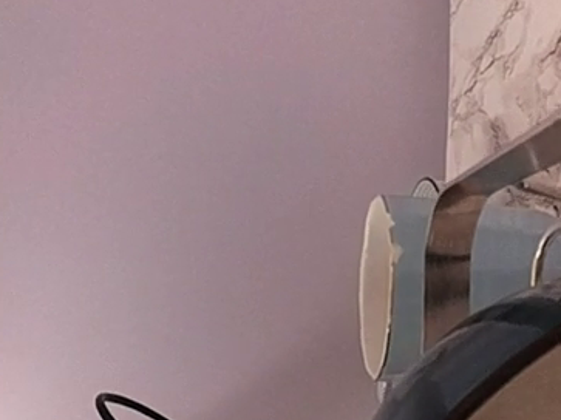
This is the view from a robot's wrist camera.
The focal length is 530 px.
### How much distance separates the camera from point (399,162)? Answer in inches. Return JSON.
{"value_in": 22.5}

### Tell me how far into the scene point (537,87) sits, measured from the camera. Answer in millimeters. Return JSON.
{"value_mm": 303}

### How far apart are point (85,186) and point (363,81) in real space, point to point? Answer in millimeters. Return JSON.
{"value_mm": 334}

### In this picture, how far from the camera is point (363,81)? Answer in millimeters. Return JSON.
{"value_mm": 577}

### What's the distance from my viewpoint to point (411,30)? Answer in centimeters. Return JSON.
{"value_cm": 57.6}

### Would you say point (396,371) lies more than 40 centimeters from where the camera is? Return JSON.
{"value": false}

